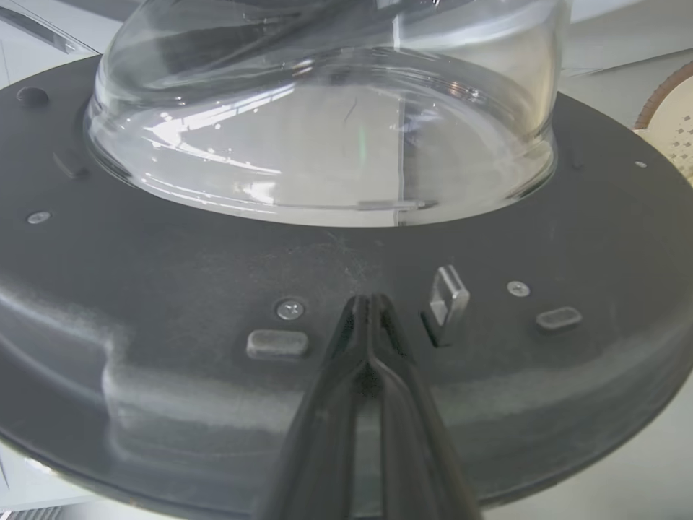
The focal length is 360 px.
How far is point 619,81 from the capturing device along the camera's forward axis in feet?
1.606

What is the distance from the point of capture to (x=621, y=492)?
516 mm

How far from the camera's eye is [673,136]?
345mm

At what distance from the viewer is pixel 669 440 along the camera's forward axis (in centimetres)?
45.3

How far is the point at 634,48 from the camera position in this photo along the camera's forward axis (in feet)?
1.179

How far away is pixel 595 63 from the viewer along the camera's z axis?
1.430 ft

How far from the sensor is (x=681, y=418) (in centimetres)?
44.1

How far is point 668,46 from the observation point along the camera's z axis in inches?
13.46
